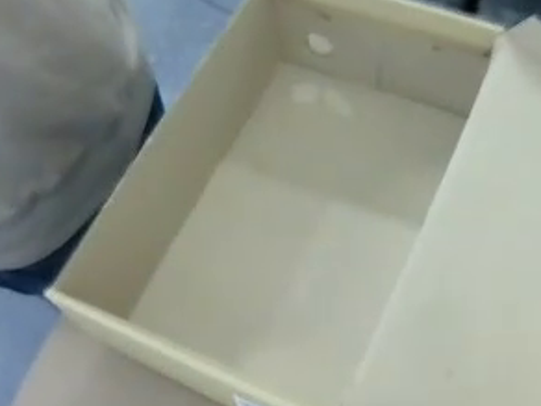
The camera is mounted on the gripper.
which of pixel (117, 355) and pixel (252, 125) does the camera see from farther away

Pixel (252, 125).

How far does the camera sit from pixel (323, 258)?

Approximately 552 mm.

I'd like the distance from the camera to pixel (484, 308).

Approximately 416 mm.

Which has the larger depth value, pixel (193, 321) or pixel (121, 89)?

Pixel (121, 89).

Please report the distance between the lens and pixel (19, 28).

Approximately 563 mm.

